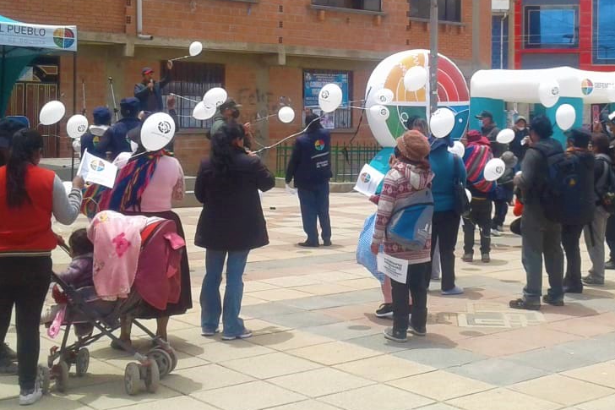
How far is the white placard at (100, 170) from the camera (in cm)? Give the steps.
Edge pixels: (78, 165), (115, 178)
Physical span ≈ 27.3 cm
Span in pixels = √((115 - 78)² + (178 - 165)²) = 39 px
Focal length ≈ 950 px
Depth = focal length · physical span / span in pixels = 950 · 27.3 / 39 = 665.0 cm
